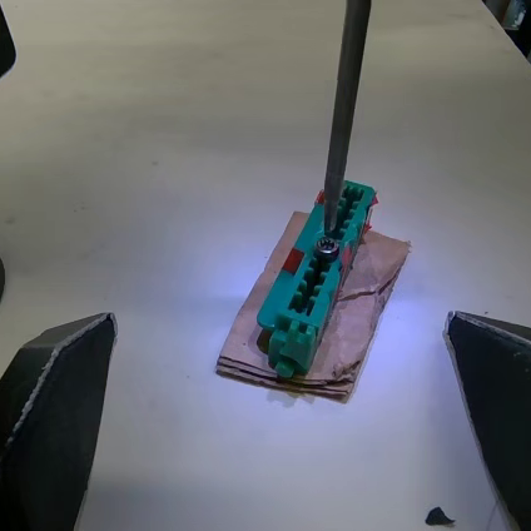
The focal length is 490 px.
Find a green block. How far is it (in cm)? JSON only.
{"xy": [298, 303], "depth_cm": 9.8}
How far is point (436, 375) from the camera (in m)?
0.101
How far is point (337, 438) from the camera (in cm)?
9.2
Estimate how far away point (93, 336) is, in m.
0.086
